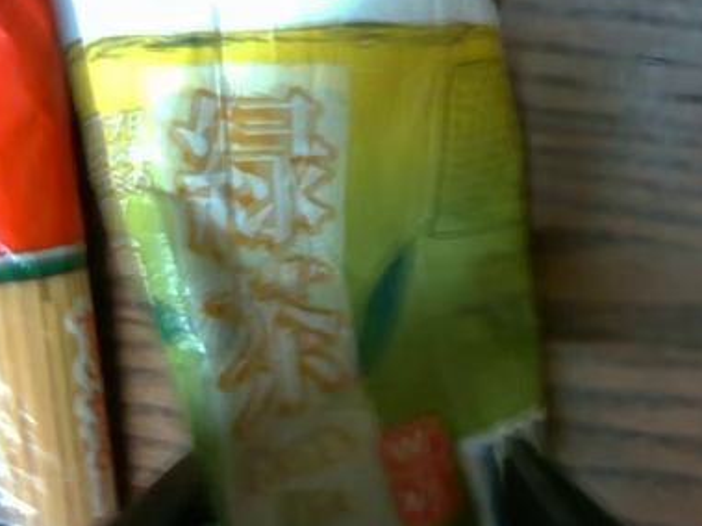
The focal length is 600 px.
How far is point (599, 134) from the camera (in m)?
0.107
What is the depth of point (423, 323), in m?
0.086
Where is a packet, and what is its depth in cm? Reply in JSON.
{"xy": [288, 63], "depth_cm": 7.8}
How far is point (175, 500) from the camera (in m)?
0.071
